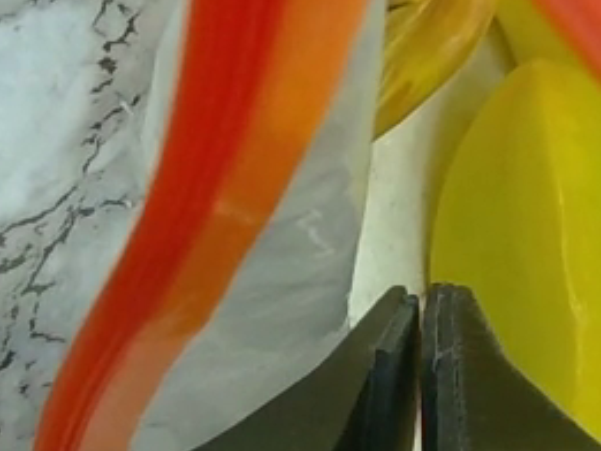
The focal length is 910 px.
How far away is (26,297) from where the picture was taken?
0.456ft

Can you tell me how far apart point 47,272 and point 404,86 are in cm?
9.1

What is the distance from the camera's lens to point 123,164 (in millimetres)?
151

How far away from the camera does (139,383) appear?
15.0cm

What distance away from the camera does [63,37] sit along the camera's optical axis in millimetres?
145

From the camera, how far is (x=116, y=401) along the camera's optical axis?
147mm

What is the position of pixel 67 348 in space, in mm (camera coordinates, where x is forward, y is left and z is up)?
(143, 34, -18)

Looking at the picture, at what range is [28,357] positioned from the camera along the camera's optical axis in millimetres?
139

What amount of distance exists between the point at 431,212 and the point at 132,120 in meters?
0.084

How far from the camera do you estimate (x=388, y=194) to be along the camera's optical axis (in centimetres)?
19.7

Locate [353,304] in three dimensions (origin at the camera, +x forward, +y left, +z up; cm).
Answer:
(18.8, -1.1, -1.6)

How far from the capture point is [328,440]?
84mm

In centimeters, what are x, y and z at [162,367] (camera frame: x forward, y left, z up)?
(15.4, 2.2, -2.3)

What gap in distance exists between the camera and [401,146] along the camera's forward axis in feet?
0.659
